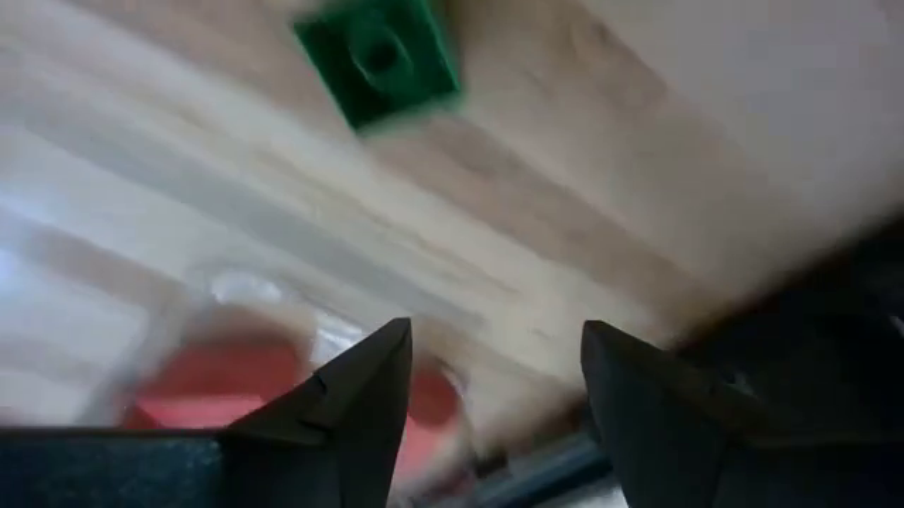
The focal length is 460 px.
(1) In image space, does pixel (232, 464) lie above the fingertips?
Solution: No
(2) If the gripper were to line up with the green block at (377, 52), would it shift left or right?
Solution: Left
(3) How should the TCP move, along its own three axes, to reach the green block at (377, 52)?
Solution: 2.9 cm to the left, 6.4 cm up, 2.0 cm forward
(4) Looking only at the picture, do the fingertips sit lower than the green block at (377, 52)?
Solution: Yes
